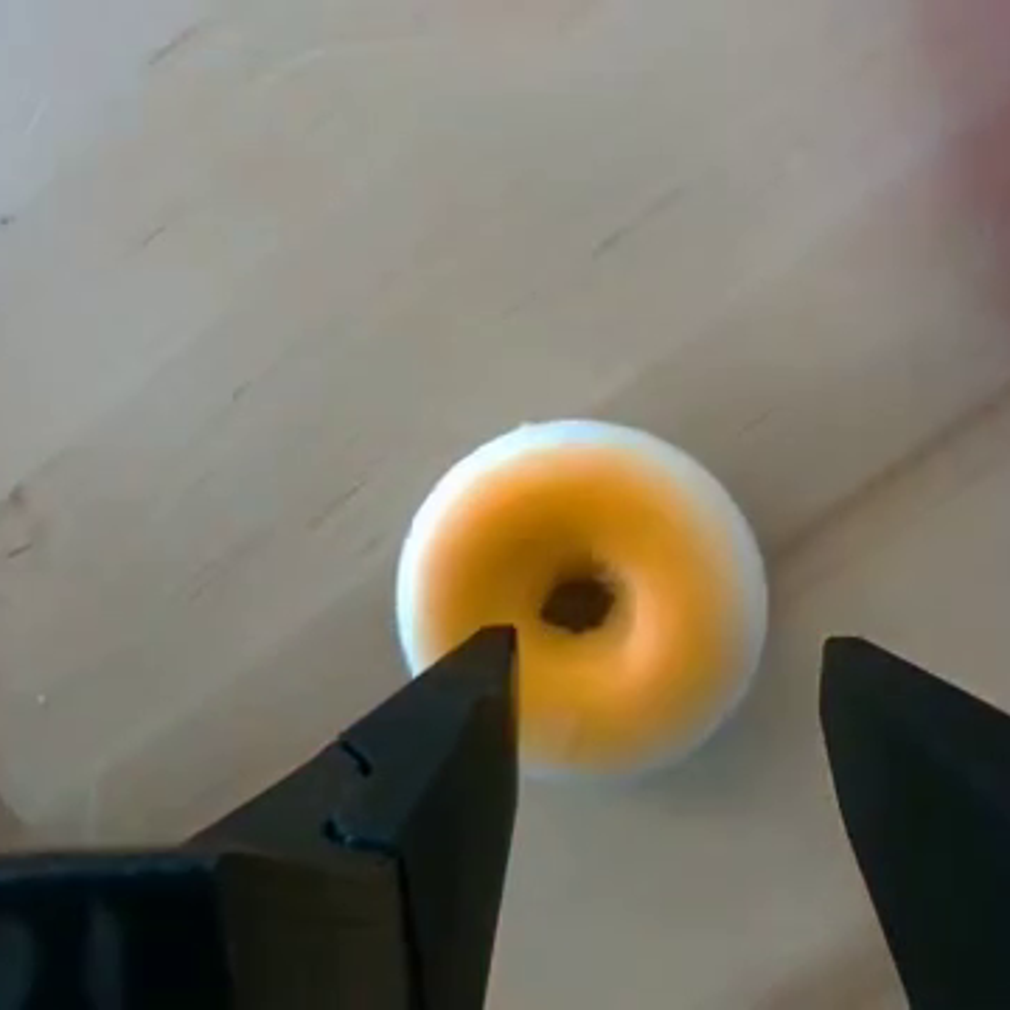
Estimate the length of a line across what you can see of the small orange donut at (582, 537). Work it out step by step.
Real size ≈ 5.2 cm
Edges: (444, 476), (729, 712)
Size in the image = √((729 - 444)² + (712 - 476)²) = 370 px
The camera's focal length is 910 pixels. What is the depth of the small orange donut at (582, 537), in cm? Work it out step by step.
Depth = focal length · real size / size in the image = 910 · 5.2 / 370 = 12.8 cm
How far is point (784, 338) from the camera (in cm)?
13.5
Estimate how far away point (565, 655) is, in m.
0.13
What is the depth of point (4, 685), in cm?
15.1
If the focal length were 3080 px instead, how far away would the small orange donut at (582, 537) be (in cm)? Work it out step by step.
Depth = focal length · real size / size in the image = 3080 · 5.2 / 370 = 43.3 cm
